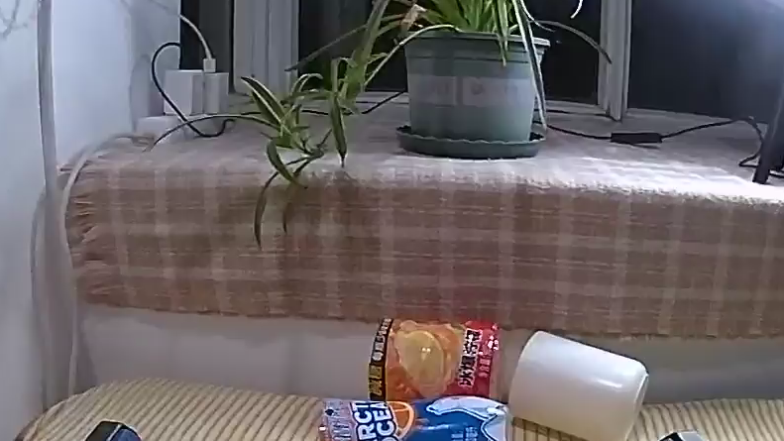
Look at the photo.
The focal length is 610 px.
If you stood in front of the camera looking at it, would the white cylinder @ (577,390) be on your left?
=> yes
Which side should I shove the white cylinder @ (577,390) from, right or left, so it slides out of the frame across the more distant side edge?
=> right
